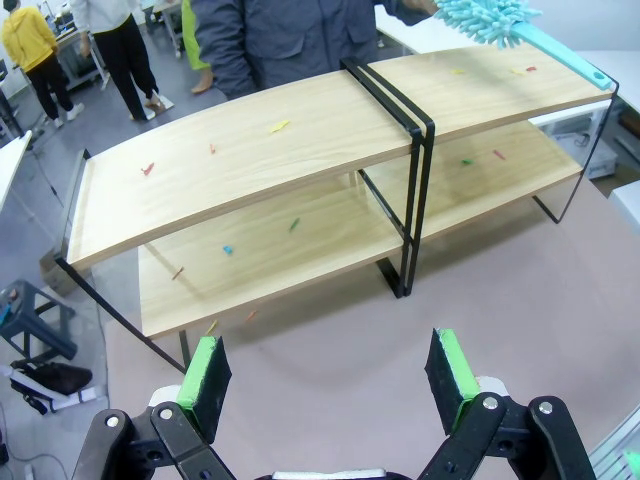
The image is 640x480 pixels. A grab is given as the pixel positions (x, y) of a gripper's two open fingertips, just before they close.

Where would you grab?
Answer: [[369, 115], [400, 84]]

